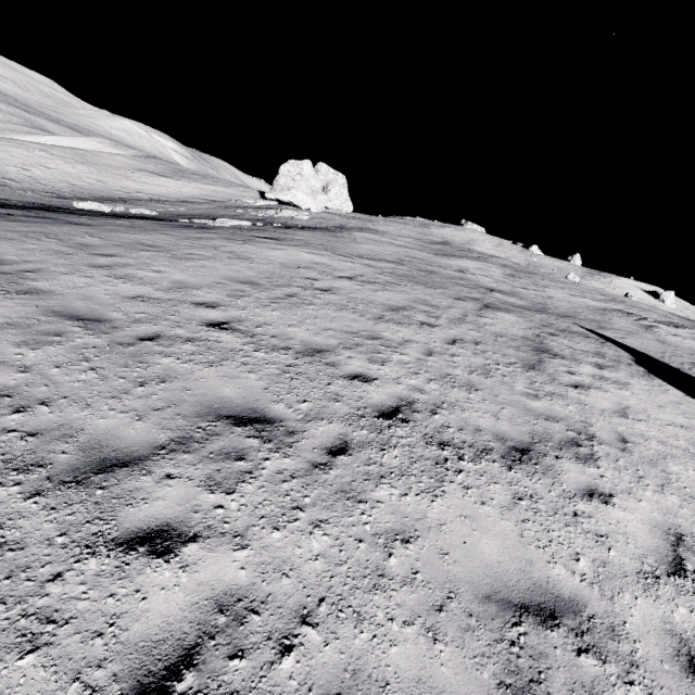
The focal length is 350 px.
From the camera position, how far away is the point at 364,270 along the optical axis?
45.9 ft

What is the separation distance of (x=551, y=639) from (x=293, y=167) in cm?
4717

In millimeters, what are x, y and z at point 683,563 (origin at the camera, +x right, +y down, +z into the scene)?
(4333, 2779, 4480)

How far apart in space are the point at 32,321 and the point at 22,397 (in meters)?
2.33

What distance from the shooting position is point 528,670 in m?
3.02

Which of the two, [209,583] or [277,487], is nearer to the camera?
[209,583]

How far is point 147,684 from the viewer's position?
2.40 m

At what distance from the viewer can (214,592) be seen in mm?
2990

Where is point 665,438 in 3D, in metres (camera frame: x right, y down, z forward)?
(6.69, 1.91, 7.32)

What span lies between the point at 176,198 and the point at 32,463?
40.4m

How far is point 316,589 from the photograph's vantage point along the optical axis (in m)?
3.21

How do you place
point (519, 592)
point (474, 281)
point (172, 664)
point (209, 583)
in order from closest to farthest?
point (172, 664), point (209, 583), point (519, 592), point (474, 281)

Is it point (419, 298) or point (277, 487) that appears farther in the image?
point (419, 298)

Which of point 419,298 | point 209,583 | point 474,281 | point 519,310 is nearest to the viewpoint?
point 209,583

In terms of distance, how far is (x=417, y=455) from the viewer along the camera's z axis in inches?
202

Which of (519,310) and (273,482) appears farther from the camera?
(519,310)

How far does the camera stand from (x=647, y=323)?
18656 millimetres

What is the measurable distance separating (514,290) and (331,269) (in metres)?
11.0

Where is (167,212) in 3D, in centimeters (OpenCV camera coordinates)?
(-1379, -1038, 2667)

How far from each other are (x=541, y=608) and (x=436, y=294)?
10.9 metres

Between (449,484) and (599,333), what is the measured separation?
44.5 ft

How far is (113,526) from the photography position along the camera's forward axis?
328 centimetres

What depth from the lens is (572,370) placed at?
9555 mm
